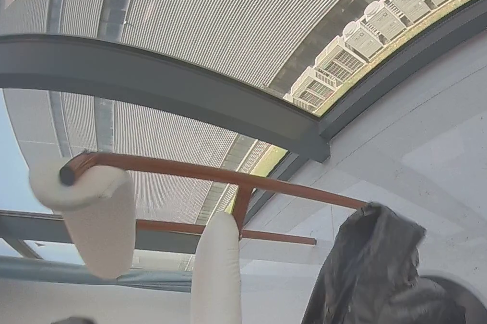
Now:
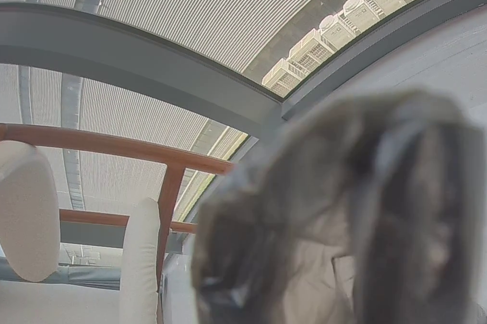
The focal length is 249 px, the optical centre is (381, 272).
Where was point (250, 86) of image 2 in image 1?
[286, 107]
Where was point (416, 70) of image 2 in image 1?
[433, 92]
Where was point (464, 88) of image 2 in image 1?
[475, 108]
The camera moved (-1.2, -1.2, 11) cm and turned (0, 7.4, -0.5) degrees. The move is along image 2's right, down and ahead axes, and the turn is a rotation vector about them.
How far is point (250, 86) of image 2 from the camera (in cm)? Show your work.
Match in image 1: (286, 107)
Lens distortion: too large to triangulate
Depth ≈ 63.5 cm
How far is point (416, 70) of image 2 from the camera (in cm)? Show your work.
Match in image 1: (433, 92)
Lens distortion: too large to triangulate
Depth ≈ 50.5 cm
